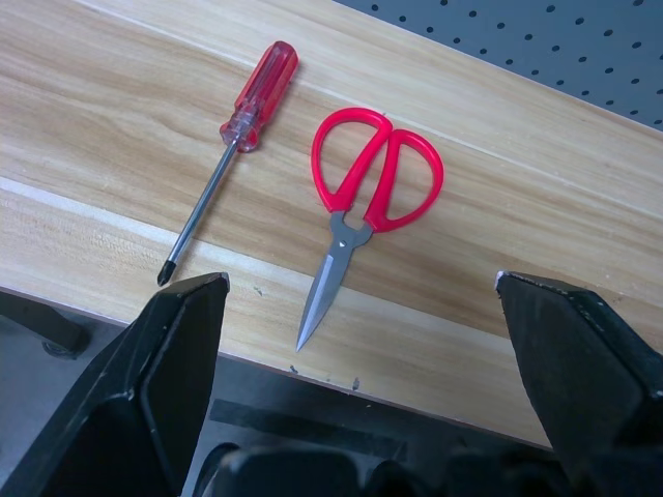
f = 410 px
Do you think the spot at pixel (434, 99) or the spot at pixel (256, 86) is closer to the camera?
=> The spot at pixel (256, 86).
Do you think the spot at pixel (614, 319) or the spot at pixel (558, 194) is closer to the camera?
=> The spot at pixel (614, 319).
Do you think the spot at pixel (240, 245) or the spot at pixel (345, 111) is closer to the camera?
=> The spot at pixel (240, 245).
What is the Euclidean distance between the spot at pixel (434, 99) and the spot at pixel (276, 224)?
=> About 15.9 centimetres.
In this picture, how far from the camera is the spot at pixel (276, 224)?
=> About 23.5 centimetres.
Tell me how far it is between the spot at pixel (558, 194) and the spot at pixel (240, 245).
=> About 22.9 centimetres.
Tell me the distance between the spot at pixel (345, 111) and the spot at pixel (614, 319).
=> About 23.0 centimetres.
